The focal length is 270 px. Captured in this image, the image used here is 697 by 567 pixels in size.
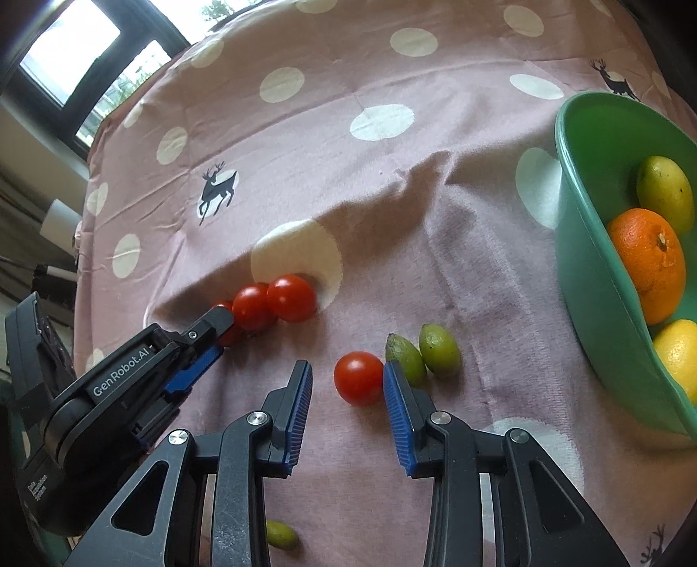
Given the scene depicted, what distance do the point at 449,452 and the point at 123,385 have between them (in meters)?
0.119

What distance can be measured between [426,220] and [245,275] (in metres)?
0.123

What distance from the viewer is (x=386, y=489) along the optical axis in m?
0.111

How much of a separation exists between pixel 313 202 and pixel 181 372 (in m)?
0.148

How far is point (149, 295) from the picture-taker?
264 mm

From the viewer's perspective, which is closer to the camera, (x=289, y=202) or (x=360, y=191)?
(x=360, y=191)

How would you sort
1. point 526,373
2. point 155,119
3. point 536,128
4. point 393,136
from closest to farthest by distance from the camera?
point 526,373 → point 536,128 → point 393,136 → point 155,119

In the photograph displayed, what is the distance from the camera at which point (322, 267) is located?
16.7 cm

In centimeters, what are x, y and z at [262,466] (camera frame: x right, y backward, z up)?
(-2.4, -6.5, -4.9)

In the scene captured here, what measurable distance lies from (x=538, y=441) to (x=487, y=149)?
0.509ft

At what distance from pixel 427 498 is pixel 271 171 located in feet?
0.919

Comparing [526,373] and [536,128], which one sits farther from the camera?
[536,128]

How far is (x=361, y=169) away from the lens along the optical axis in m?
0.193

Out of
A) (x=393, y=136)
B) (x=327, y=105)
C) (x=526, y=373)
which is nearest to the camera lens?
(x=526, y=373)

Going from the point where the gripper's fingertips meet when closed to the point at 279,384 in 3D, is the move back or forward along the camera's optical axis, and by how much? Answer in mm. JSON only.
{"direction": "forward", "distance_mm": 30}

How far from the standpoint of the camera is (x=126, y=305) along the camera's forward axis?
272 mm

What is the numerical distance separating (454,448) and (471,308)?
6.9 cm

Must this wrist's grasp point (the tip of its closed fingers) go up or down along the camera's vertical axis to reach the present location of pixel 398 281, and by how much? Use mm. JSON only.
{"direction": "up", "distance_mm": 46}

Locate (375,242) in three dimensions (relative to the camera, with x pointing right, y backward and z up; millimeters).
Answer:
(17, -155, 33)

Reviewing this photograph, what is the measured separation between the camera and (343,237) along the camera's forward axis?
0.522 ft

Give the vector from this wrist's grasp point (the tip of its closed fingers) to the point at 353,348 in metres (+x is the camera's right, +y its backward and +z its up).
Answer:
(0.003, -0.021, 0.008)

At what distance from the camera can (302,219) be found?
16.5cm

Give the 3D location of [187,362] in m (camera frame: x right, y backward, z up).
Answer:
(-0.086, -0.125, -0.035)

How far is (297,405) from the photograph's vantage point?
0.088 m

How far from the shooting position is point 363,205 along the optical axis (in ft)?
0.492

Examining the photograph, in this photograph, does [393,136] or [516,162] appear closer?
[516,162]

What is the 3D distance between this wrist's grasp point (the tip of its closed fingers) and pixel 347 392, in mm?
11
